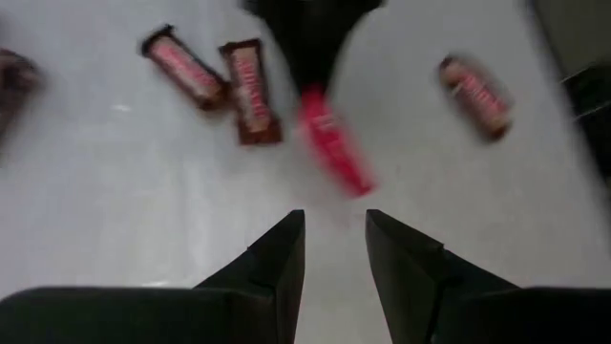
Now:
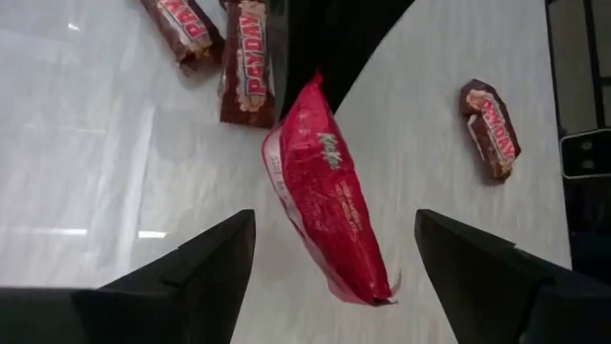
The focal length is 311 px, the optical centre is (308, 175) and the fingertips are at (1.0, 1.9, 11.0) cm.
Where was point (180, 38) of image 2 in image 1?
[198, 91]
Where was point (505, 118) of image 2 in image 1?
[486, 81]
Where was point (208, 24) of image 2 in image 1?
[215, 75]
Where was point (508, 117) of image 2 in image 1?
[493, 77]
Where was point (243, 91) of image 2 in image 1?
[251, 117]
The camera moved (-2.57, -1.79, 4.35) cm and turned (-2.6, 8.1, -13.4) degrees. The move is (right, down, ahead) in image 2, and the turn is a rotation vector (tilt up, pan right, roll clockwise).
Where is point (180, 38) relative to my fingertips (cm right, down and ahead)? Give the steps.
In image 1: (198, 91)
Lens distortion: small, but the shift is too small to rely on once the turn is undone
Depth: about 19.5 cm
Right of the camera = (x - centre x) * depth / focal length = (180 - 308) * 19.5 / 311 = -8.0 cm
Down from the camera = (y - centre y) * depth / focal length = (38 - 175) * 19.5 / 311 = -8.6 cm
From the fingertips = (right, down, depth) - fingertips = (-8.0, -8.6, 19.5) - (1.0, 1.9, 11.0) = (-9.0, -10.5, 8.5) cm
Would closing now pinch that exact spot? no
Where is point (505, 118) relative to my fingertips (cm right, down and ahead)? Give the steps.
In image 1: (486, 81)
Lens distortion: small
Corrected for the turn = (486, 81) rotated by (2.6, -8.1, 13.4) degrees = (451, 109)
Disparity in x = 451 - 505 = -54 px
Pixels from centre = 451 - 308 = 143 px
Depth = (focal length * move right - pixels from centre * move ahead) / disparity = (311 * (-2.57) - 143 * 4.35) / (-54) = (-799.27 - 622.05) / (-54) = -1421.32 / (-54) = 26.3 cm
Right of the camera: about 16.9 cm
Down from the camera: about -4.8 cm
From the fingertips = (right, down, depth) - fingertips = (16.9, -4.8, 26.3) - (1.0, 1.9, 11.0) = (15.9, -6.7, 15.3) cm
Would closing now pinch that exact spot? no
